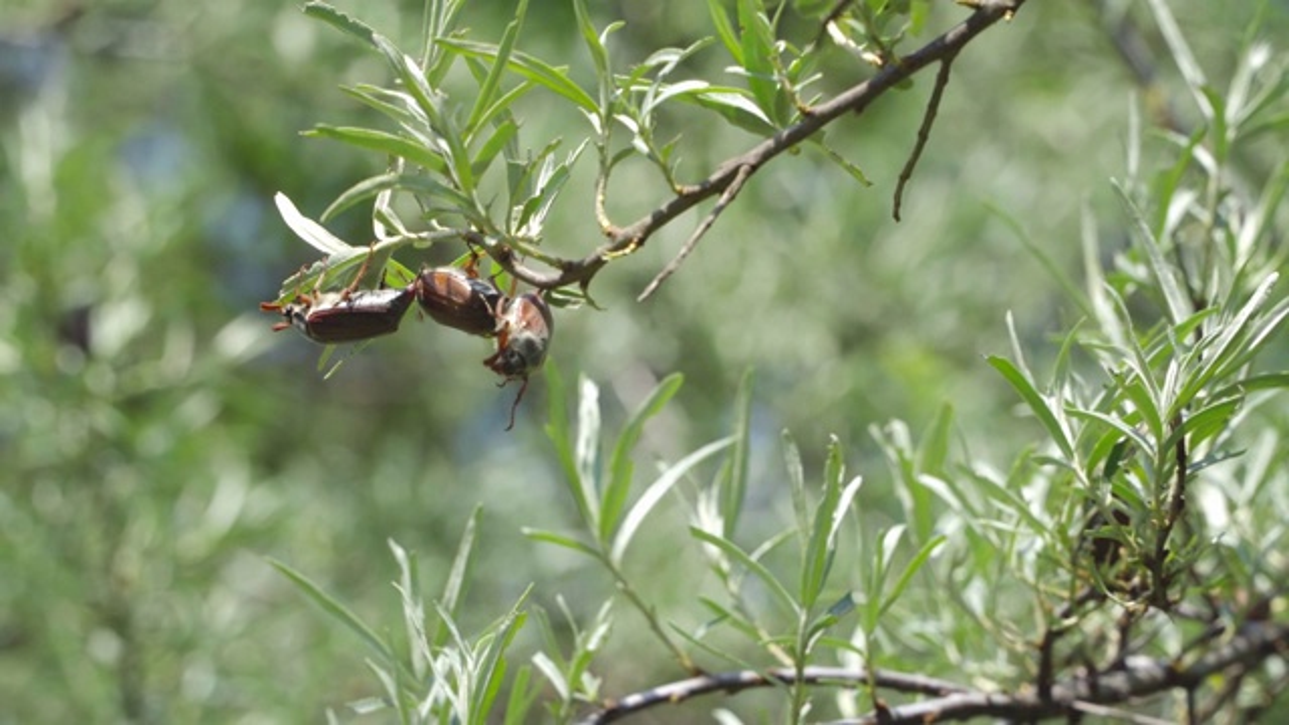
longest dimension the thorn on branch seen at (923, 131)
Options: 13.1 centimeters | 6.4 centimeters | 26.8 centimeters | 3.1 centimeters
3.1 centimeters
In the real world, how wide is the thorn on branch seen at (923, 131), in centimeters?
0.2 centimeters.
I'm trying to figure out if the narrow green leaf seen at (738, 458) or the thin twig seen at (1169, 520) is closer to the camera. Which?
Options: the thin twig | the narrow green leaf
the thin twig
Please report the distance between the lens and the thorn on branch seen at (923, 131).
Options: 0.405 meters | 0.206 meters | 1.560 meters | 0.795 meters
0.405 meters
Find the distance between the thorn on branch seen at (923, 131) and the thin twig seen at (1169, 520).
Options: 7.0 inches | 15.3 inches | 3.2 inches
3.2 inches
